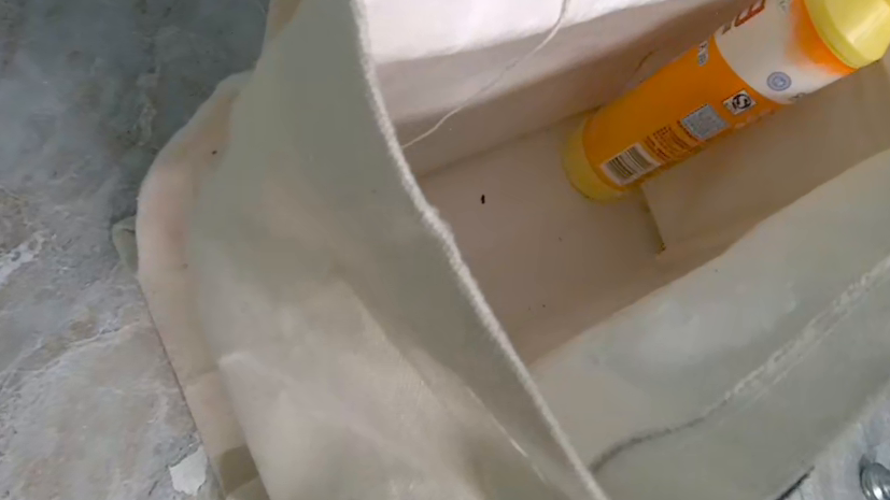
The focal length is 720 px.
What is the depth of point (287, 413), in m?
0.245
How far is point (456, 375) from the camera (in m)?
0.153
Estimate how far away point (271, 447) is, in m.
0.265
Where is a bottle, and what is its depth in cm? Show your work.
Pixel: (820, 23)
Opposite edges: (737, 13), (794, 100)
Size in the image = √((794 − 737)² + (100 − 13)²) = 104 px
Physical size ≈ 5.0 cm
Depth = focal length × physical size / size in the image = 720 × 5.0 / 104 = 34.6 cm
